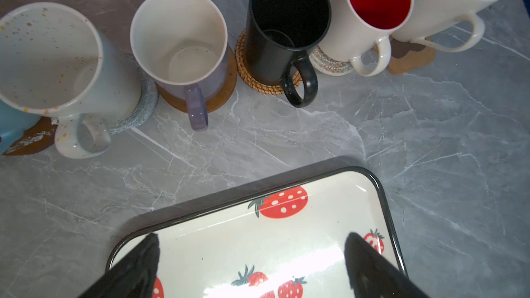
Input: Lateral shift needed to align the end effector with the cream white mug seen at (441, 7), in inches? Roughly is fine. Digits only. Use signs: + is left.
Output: -9
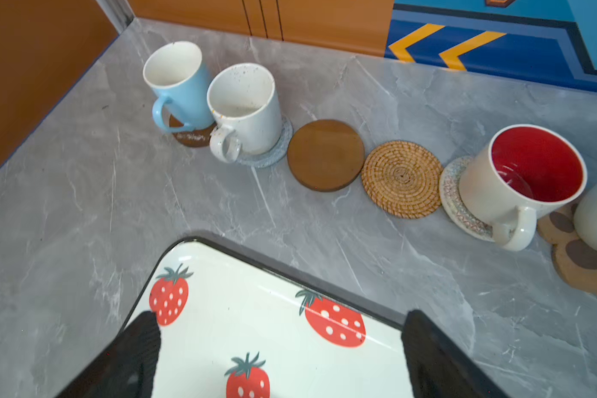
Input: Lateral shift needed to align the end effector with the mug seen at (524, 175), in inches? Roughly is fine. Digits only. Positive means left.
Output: -11
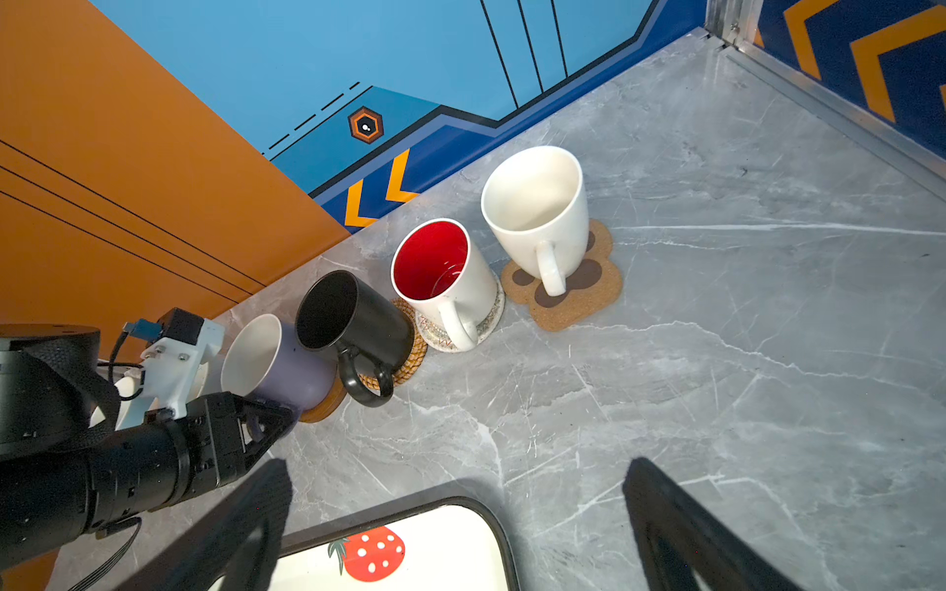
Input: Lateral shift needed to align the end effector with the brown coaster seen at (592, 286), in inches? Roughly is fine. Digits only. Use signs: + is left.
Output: -5
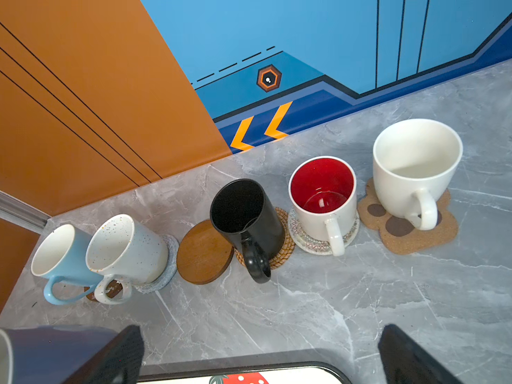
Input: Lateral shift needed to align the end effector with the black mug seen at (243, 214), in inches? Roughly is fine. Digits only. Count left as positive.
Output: 1
